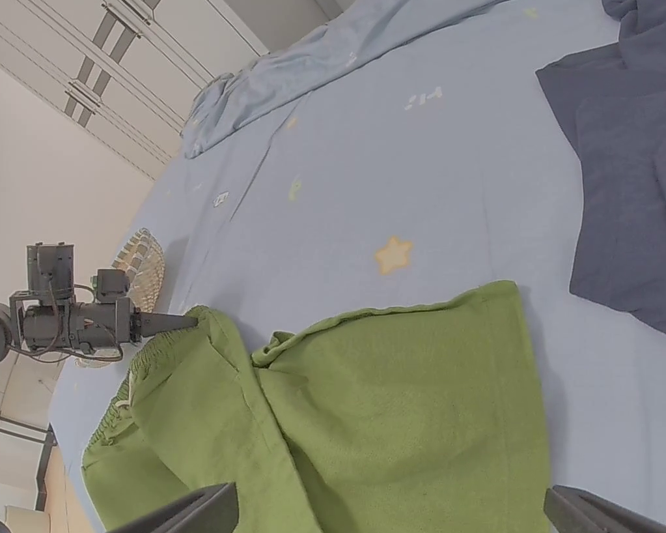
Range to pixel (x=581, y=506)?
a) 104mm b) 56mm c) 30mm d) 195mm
b
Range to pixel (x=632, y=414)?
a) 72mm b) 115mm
b
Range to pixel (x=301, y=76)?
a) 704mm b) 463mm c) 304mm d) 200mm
a
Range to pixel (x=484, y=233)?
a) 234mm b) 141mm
a
